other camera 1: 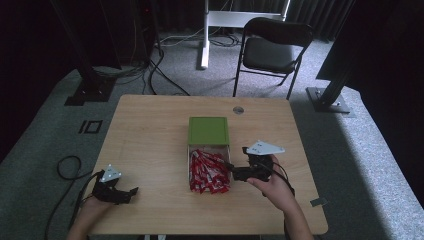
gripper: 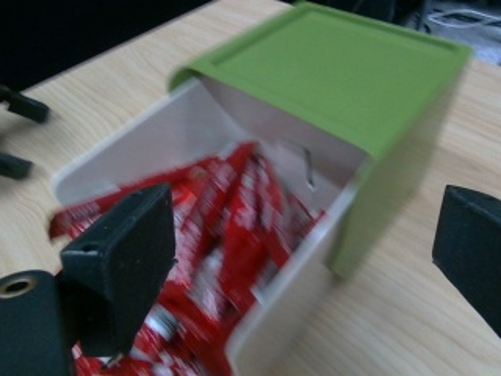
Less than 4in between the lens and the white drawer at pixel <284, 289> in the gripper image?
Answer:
no
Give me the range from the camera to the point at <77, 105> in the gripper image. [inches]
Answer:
Estimated at 17.0in.
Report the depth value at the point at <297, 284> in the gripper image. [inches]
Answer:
The depth is 6.5in.
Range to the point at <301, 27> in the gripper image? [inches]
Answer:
About 9.8in.
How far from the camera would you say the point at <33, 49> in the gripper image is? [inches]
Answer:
Depth: 33.5in.
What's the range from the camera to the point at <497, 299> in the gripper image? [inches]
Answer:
2.8in.
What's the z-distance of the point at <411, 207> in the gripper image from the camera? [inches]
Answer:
Roughly 11.0in.
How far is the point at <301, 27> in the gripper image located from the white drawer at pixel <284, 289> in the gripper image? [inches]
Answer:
They're about 7.5in apart.
